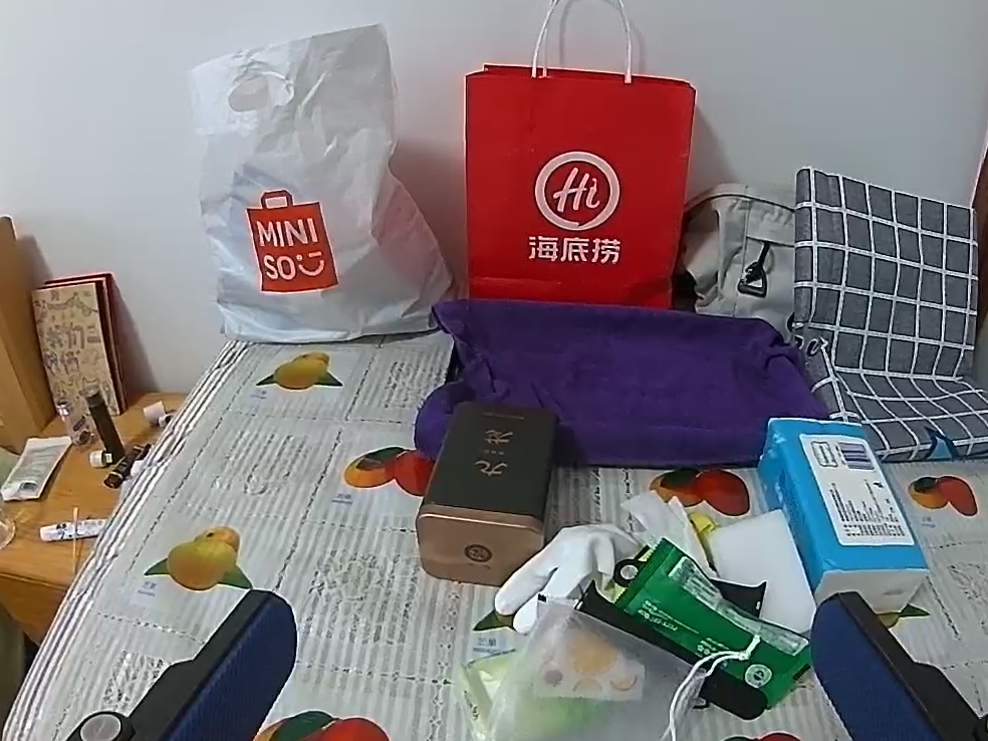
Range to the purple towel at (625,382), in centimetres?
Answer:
59.7 cm
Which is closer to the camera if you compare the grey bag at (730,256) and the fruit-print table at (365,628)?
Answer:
The fruit-print table
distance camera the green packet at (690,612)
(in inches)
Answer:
13.1 in
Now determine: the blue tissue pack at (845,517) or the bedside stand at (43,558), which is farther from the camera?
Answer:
The bedside stand
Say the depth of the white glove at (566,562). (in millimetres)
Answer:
366 mm
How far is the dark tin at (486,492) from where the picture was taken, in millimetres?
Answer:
386 mm
